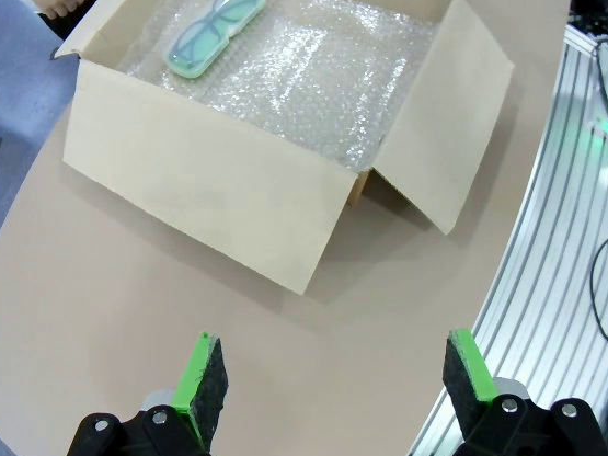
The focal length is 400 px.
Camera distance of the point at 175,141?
37.8 centimeters

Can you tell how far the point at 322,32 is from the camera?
46.3 centimeters

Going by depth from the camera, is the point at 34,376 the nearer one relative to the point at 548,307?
Yes

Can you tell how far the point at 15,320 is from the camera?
41.3 centimeters

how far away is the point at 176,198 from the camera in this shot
38.9 centimeters

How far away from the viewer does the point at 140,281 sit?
41.7 centimeters

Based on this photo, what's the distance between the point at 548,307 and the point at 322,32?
51.3 centimeters

